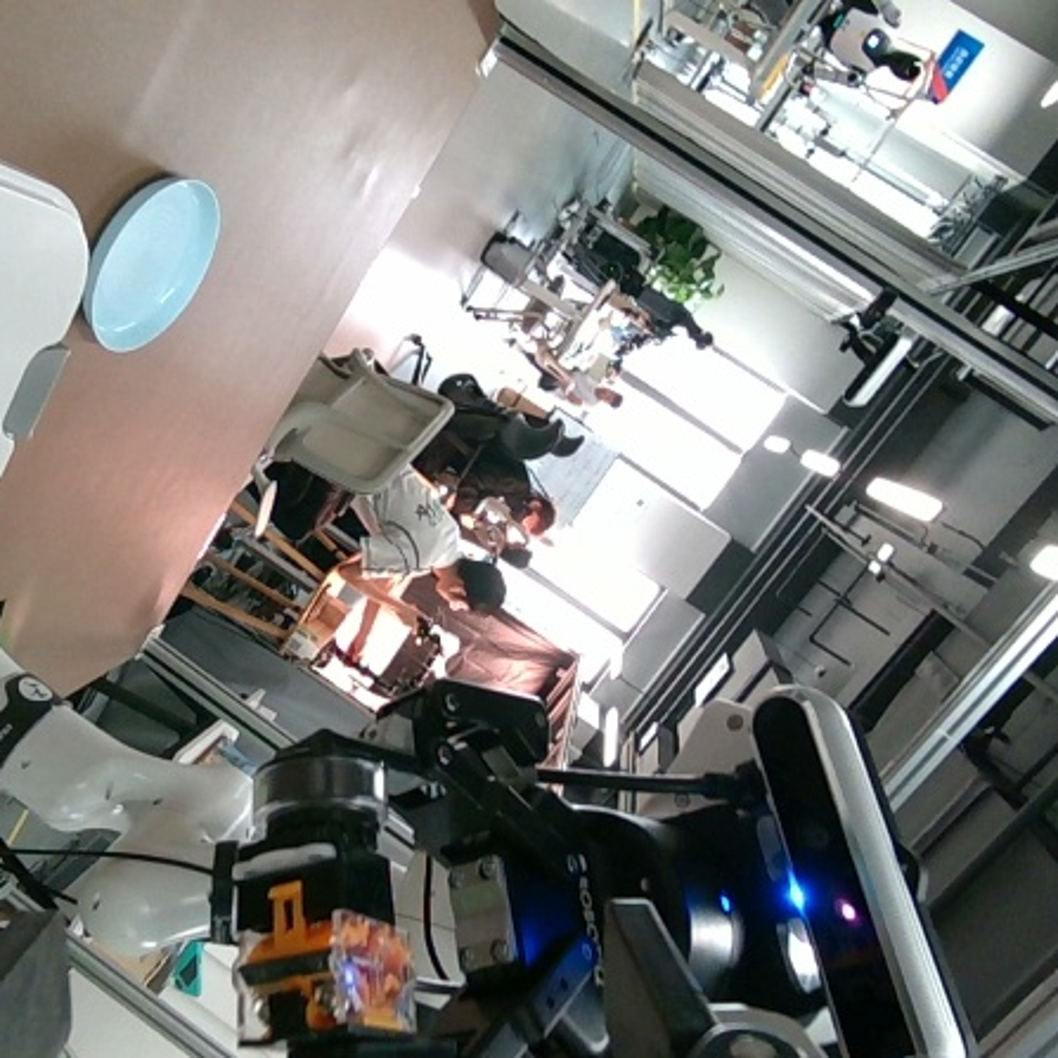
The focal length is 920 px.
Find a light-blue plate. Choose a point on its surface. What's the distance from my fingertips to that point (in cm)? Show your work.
Where the fingertips would meet: at (343, 924), depth ≈ 16.4 cm
Light-blue plate: at (152, 254), depth ≈ 85.5 cm
Forward = object depth − fingertip depth = 85.5 − 16.4 = 69.1 cm
Right of the fingertips ≈ -22.2 cm
Down from the fingertips ≈ -36.5 cm
Distance = √(forward² + right² + down²) = √(69.1² + (-22.2)² + (-36.5)²) = 81.2 cm
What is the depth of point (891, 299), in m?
1.244
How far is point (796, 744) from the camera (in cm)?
25.0
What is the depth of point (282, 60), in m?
0.881
